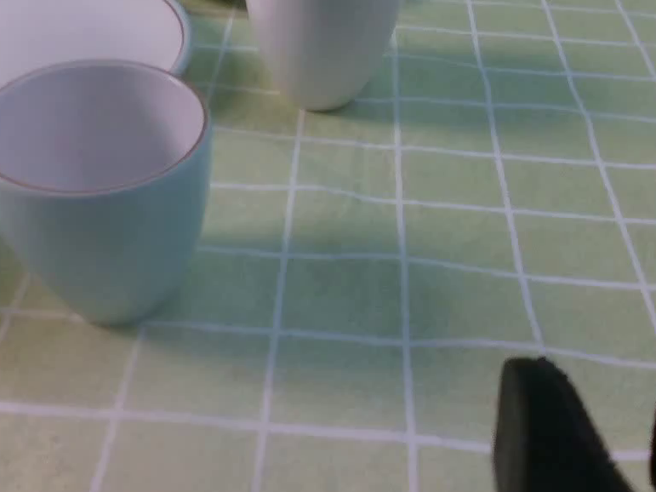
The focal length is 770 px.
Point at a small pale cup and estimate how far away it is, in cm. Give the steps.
Location: (93, 132)
Edge pixels: (89, 60), (89, 320)
Apparent size = 320 − 60 = 260 px
True size ≈ 9.0 cm
Depth = focal length × true size / apparent size = 770 × 9.0 / 260 = 26.7 cm
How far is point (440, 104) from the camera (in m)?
0.398
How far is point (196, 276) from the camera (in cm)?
30.0
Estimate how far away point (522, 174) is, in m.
0.359
